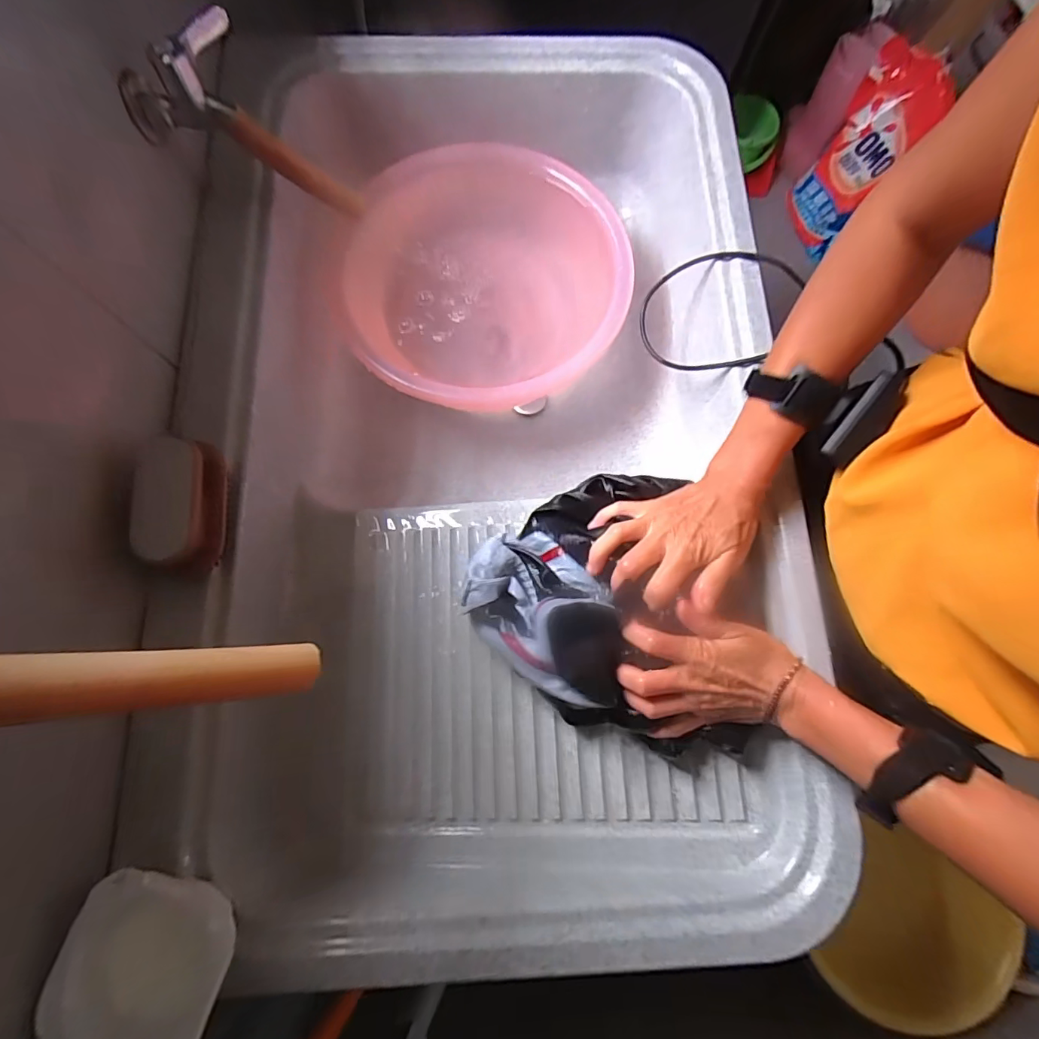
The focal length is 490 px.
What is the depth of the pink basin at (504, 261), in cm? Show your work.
Opposite edges: (339, 278), (634, 278)
Physical size ~ 37.3 cm
Apparent size = 634 - 339 = 295 px
Distance = focal length * physical size / apparent size = 490 * 37.3 / 295 = 62.0 cm
